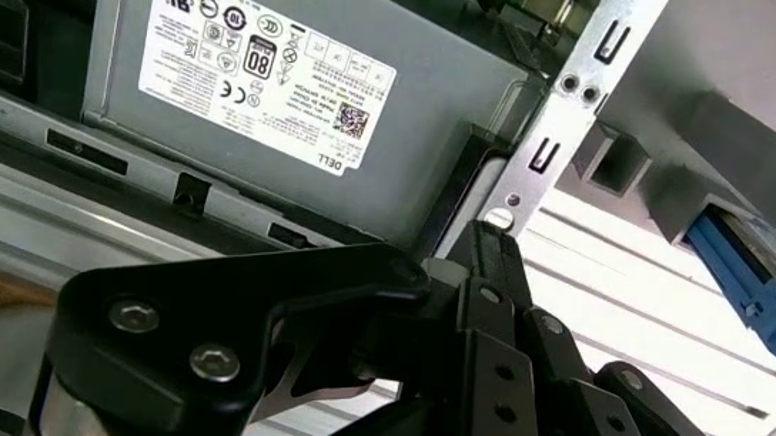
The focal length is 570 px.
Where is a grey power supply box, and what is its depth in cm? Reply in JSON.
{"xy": [267, 70], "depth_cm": 18.3}
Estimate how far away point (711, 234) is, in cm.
31.3
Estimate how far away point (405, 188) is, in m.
0.202
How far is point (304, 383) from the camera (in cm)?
10.4
